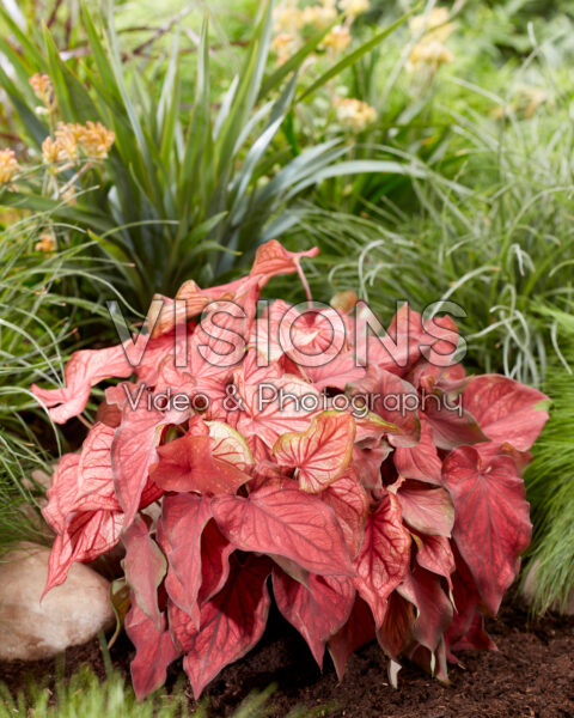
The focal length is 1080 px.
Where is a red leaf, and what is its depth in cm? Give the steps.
Pixel: (488, 519)
Endpoints: (475, 449), (495, 613)
Size in pixels = √((495 - 475)² + (613 - 449)²) = 165 px
Actual size ≈ 15.0 cm
Distance = focal length · actual size / size in pixels = 1080 · 15.0 / 165 = 98.2 cm
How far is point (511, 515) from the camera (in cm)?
98.0
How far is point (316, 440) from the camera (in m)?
0.891
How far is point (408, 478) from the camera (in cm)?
97.9
